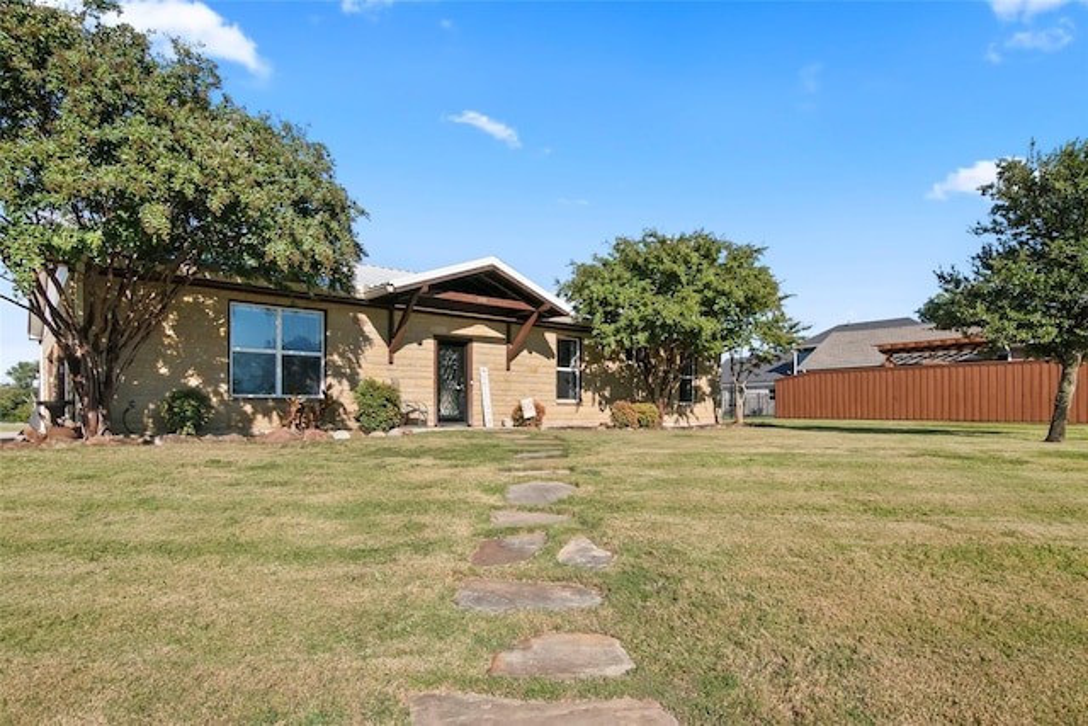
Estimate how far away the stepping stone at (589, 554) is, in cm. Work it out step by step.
Opposite edges: (558, 551), (614, 561)
Real size: about 35.4 cm
Size in pixels = sqrt((614 - 558)^2 + (561 - 551)^2) = 57 px
Focal length: about 650 px
Distance = focal length * real size / size in pixels = 650 * 35.4 / 57 = 403.7 cm
